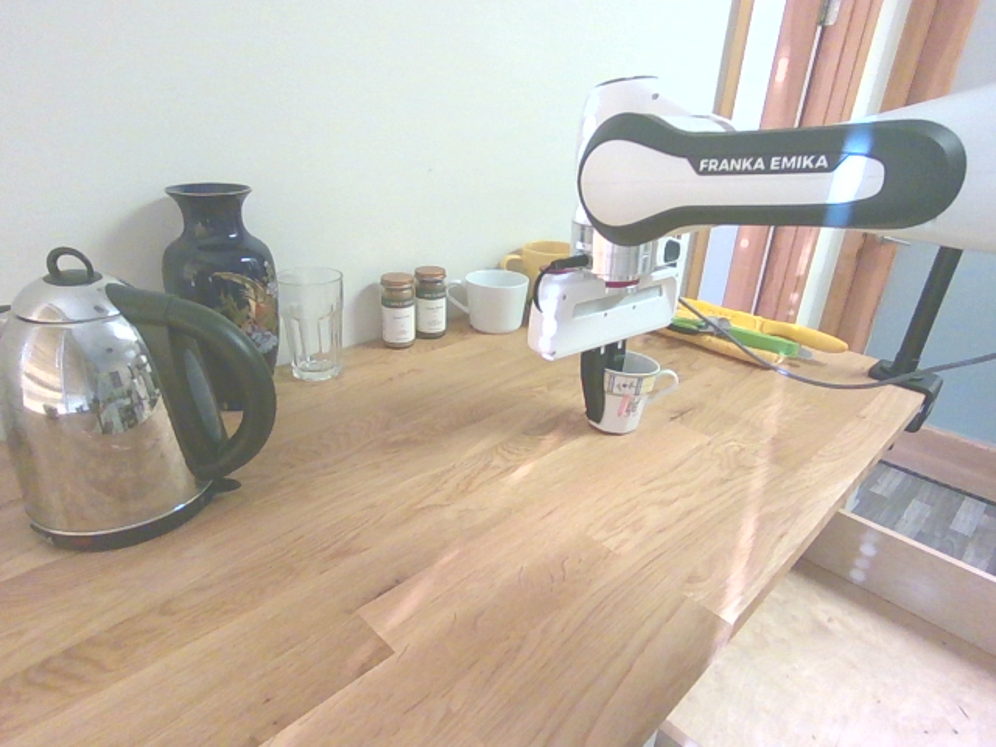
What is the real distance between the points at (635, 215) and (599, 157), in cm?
5.2
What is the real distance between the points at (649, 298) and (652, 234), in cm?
21.1
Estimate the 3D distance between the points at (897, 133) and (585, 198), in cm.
20.6
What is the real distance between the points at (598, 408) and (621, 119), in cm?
32.6
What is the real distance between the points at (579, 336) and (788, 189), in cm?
26.2
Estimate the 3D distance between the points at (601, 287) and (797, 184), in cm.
24.5
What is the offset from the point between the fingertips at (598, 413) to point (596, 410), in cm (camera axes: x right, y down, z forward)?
-0.4, -0.5, -1.6
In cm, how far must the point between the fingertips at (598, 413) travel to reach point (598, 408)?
2.1
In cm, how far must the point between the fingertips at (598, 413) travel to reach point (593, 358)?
8.0
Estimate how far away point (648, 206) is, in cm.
44.2
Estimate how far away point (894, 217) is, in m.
0.355
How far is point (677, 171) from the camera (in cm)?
42.2
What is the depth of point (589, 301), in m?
0.606
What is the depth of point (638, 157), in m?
0.435
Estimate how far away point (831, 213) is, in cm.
37.2
